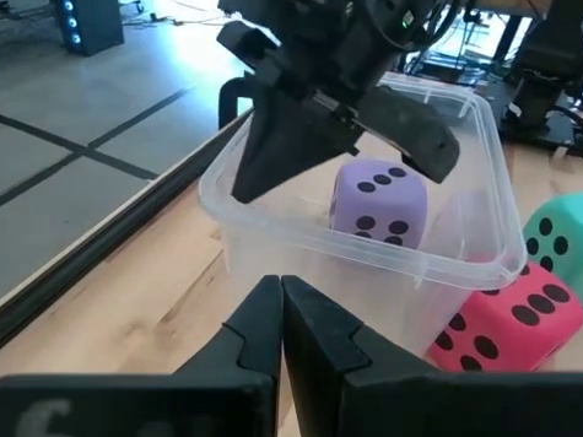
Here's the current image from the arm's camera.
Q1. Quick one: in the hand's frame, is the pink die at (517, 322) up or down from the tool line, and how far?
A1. 3.8 inches down

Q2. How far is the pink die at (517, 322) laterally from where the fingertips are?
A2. 6.7 inches right

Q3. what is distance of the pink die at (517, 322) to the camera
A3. 10.3 inches

